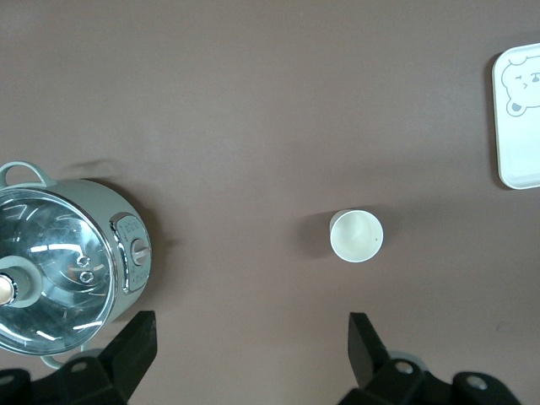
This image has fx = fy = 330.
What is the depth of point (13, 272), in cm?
40.3
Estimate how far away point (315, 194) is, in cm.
55.5
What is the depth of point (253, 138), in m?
0.55
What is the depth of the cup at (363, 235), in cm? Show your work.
Actual size ≈ 7.8 cm
Edge pixels: (330, 235), (382, 235)
Size in pixels = 382 - 330 = 52 px
Depth = focal length * actual size / size in pixels = 330 * 7.8 / 52 = 49.5 cm
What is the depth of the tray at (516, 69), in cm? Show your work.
Actual size ≈ 22.0 cm
Edge pixels: (516, 47), (516, 188)
Size in pixels = 188 - 47 = 141 px
Depth = focal length * actual size / size in pixels = 330 * 22.0 / 141 = 51.5 cm
